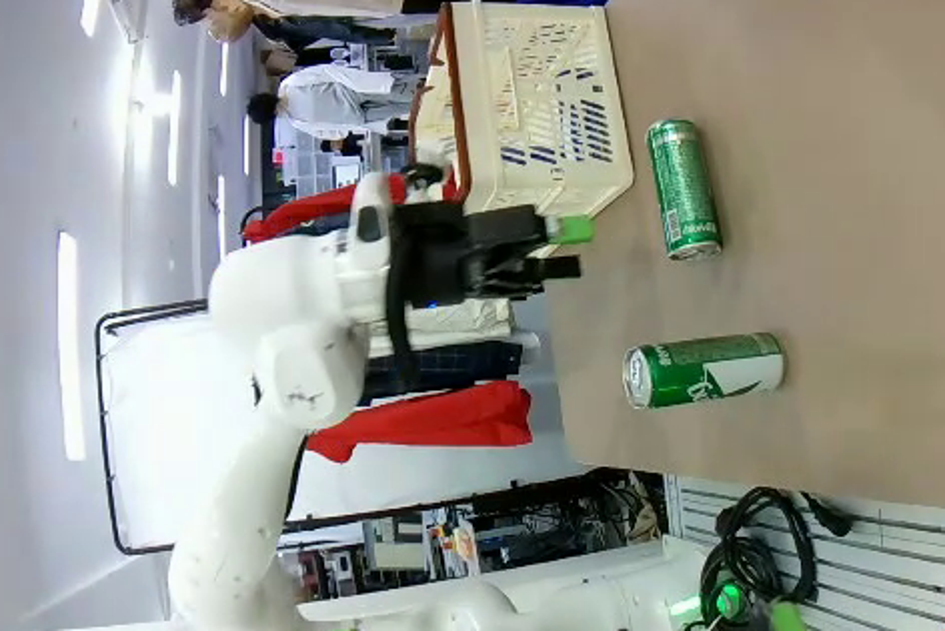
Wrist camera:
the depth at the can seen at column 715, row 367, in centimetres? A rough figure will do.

Around 57 cm.

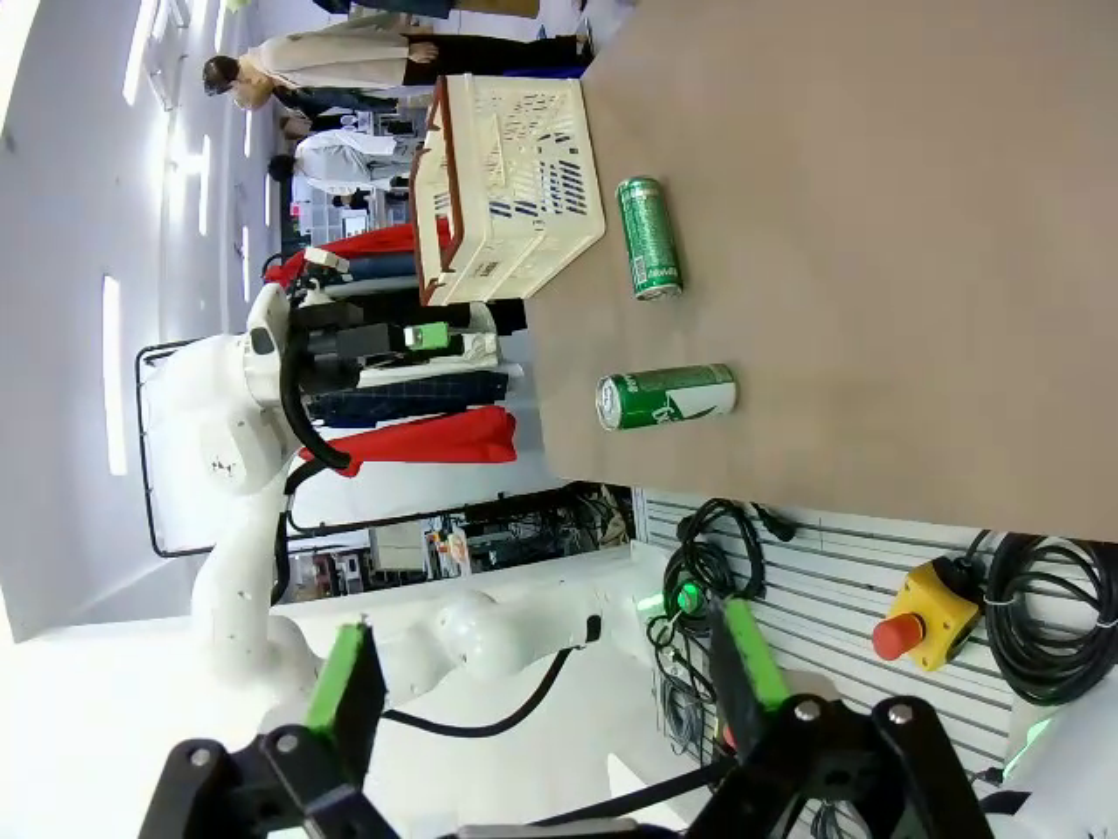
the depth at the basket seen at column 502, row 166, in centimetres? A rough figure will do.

Around 77 cm.

